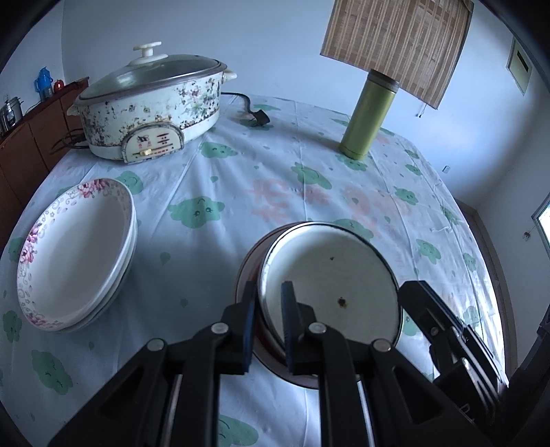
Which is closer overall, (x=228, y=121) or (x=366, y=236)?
(x=366, y=236)

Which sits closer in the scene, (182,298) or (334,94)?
(182,298)

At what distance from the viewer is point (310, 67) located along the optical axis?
3.896 ft

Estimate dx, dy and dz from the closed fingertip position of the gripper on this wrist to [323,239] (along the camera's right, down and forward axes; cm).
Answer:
(3.9, -3.2, 1.7)

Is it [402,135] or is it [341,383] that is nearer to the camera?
[341,383]

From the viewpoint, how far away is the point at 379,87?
0.254m

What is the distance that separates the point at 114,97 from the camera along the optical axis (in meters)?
0.169

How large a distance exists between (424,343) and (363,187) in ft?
0.841

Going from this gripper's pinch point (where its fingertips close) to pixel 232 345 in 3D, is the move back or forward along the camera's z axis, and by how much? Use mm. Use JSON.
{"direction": "back", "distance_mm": 59}

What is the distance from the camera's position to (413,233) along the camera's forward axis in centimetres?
28.2

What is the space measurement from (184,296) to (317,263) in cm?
12.0

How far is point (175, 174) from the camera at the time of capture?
0.864 feet

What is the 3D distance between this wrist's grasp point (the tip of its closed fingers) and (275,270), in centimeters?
1.3

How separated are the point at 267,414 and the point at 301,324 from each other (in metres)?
0.119

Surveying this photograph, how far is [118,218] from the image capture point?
181 mm

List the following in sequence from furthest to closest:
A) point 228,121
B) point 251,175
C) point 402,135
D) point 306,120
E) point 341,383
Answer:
point 402,135, point 306,120, point 228,121, point 251,175, point 341,383

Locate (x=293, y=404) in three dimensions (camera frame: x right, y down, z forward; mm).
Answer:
(21, 142, 133)

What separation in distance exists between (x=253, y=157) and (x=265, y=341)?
0.272m

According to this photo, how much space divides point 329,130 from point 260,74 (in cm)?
129.3

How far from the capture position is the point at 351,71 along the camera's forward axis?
1156mm

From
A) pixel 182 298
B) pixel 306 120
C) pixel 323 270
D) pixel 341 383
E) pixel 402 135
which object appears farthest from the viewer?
pixel 402 135

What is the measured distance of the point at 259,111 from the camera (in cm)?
36.0

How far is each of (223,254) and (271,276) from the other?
91mm

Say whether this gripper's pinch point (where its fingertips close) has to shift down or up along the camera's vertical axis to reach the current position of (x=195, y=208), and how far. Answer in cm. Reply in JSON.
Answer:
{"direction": "up", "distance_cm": 6.6}

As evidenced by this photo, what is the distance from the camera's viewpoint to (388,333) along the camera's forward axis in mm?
118

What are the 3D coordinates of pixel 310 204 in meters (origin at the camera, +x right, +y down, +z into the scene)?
(0.055, -0.041, 0.270)

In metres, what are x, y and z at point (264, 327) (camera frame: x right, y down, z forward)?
(-0.002, 0.050, 0.107)
